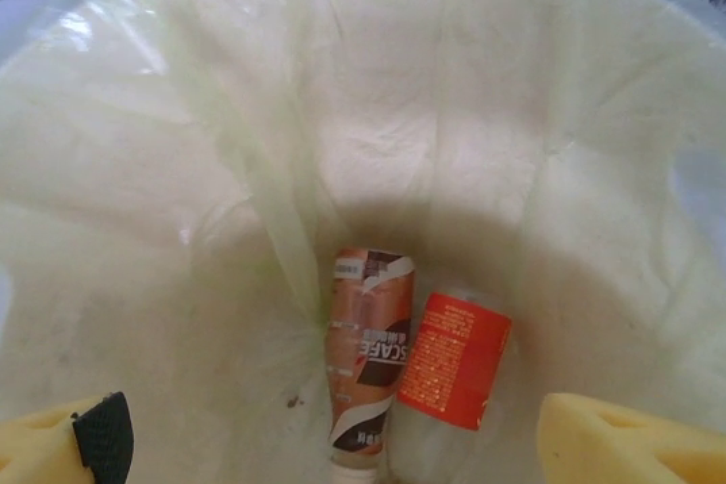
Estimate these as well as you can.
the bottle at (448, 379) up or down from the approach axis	down
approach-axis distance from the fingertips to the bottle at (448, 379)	18.6 cm
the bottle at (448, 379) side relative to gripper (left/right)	right
